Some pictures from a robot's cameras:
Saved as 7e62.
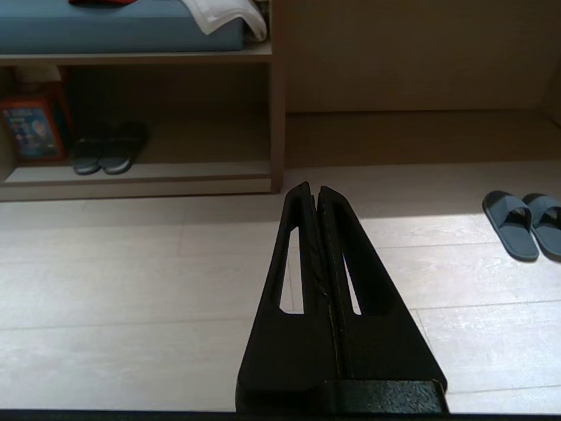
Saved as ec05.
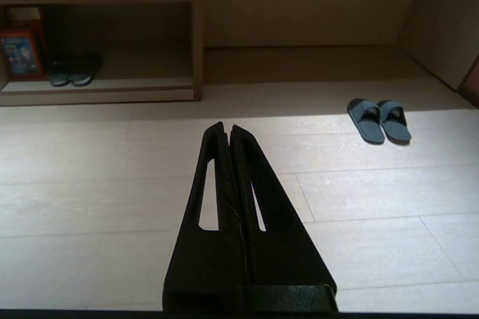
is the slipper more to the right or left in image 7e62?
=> Right
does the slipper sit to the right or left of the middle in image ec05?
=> Right
